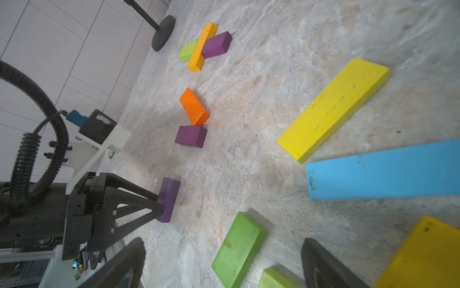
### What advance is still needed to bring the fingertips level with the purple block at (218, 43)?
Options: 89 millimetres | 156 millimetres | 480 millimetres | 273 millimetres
273 millimetres

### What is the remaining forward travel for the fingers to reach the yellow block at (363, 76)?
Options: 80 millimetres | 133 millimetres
80 millimetres

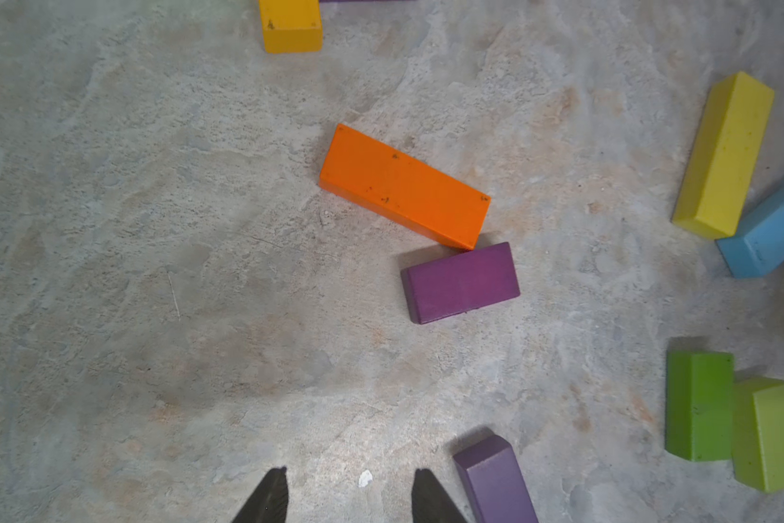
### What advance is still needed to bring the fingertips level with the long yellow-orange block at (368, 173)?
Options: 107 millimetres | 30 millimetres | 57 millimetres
107 millimetres

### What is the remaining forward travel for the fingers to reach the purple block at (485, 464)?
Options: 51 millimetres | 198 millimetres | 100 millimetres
51 millimetres

